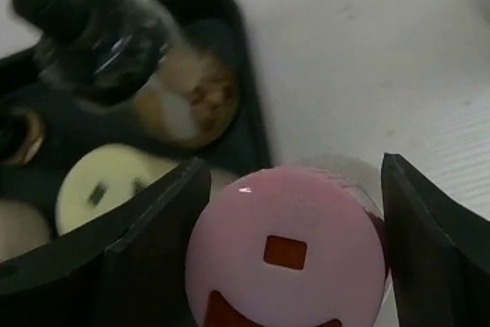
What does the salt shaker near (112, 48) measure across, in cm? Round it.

Side to side, the width of the salt shaker near (112, 48) is about 6 cm.

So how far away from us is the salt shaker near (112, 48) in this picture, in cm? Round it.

The z-distance from the camera to the salt shaker near (112, 48) is 24 cm.

